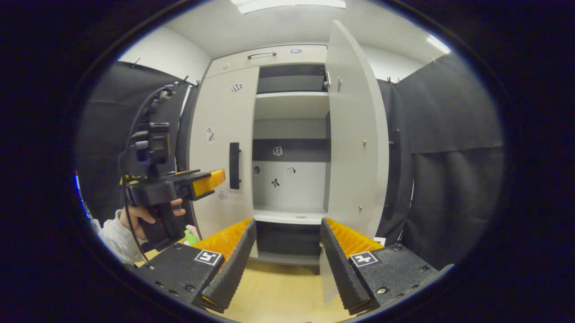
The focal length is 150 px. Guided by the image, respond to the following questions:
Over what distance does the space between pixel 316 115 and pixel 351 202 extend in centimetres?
50.7

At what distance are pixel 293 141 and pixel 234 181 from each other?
39.4 centimetres

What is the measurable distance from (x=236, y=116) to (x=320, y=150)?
0.415 metres

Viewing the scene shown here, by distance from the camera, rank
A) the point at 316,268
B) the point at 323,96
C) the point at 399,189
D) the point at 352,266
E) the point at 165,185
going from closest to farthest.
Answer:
the point at 352,266 → the point at 165,185 → the point at 323,96 → the point at 316,268 → the point at 399,189

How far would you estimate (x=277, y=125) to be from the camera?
2.246 feet

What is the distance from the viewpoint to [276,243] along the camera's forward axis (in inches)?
23.52

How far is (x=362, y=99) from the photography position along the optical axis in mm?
152

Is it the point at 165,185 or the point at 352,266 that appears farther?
the point at 165,185

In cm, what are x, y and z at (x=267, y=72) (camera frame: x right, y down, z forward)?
(-8.4, -41.3, 45.1)

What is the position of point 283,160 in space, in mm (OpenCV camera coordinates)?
(-23, -26, 700)

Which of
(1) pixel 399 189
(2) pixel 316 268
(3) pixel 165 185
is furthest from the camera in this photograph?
(1) pixel 399 189

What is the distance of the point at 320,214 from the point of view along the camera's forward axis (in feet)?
1.674

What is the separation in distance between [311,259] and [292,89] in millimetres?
889

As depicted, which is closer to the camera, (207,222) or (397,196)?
(207,222)

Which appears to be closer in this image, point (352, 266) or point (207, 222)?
point (352, 266)

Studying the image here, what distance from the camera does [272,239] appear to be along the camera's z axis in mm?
622

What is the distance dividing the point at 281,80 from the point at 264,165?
1.550 feet

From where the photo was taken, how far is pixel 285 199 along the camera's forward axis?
2.340ft

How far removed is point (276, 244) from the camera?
0.590m

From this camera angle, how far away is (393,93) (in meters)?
0.804

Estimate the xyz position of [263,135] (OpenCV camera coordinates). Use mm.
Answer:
(-123, -167, 701)

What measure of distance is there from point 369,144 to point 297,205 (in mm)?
616

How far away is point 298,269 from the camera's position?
507mm
